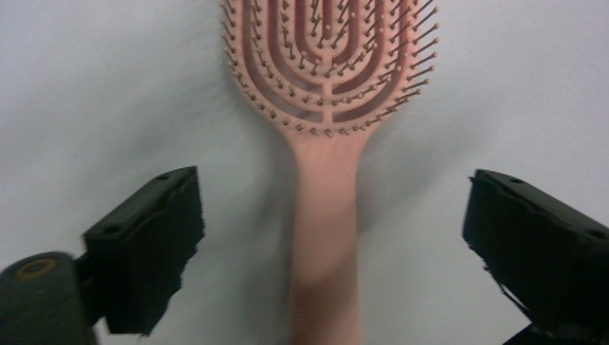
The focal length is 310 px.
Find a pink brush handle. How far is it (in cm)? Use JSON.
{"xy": [323, 305], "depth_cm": 10.2}
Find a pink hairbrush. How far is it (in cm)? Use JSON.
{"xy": [331, 56], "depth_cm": 10.9}
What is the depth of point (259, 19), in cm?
10.8
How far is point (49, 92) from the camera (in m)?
0.122
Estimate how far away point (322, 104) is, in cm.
11.0
